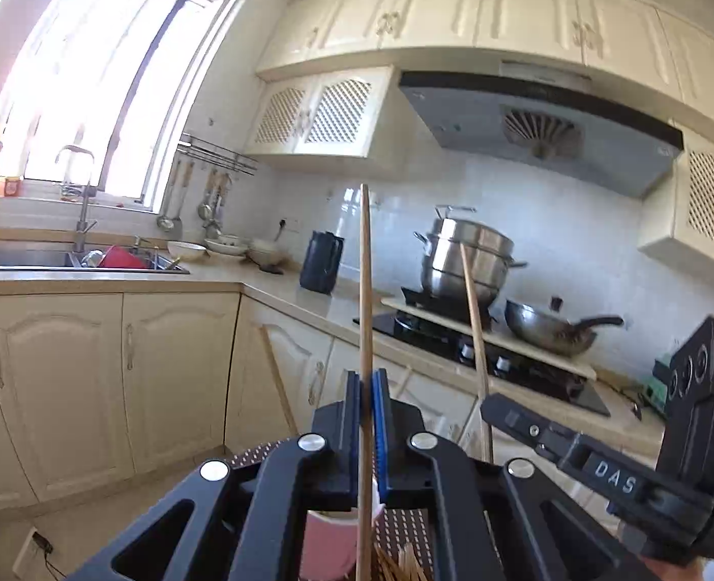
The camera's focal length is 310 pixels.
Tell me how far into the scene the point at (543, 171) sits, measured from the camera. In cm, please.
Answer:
103.0
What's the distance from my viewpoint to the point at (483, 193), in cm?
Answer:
116.8
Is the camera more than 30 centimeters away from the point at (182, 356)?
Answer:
Yes.
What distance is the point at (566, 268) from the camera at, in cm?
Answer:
99.9
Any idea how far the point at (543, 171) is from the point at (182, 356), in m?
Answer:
1.471
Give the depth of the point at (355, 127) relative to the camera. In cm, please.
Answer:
109.6
